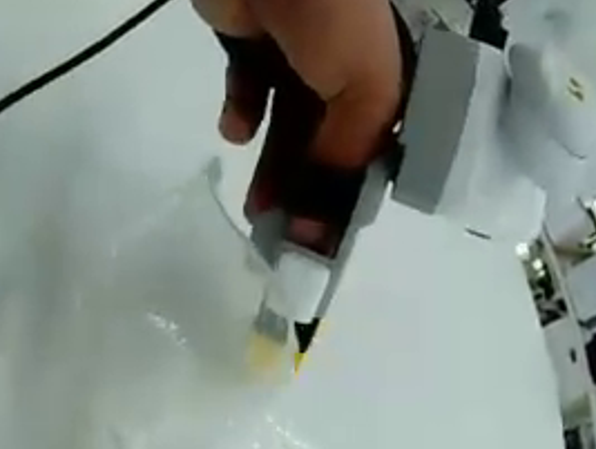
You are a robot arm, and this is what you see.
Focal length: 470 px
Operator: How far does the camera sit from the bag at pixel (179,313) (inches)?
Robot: Roughly 9.1 in.
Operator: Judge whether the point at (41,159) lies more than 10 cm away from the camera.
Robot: Yes.
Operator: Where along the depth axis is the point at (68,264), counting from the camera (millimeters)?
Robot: Roughly 195 mm.
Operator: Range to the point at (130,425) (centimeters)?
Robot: Roughly 17.9 cm.
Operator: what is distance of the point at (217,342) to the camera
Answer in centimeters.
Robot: Roughly 24.2 cm.
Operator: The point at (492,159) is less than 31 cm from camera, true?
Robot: Yes.
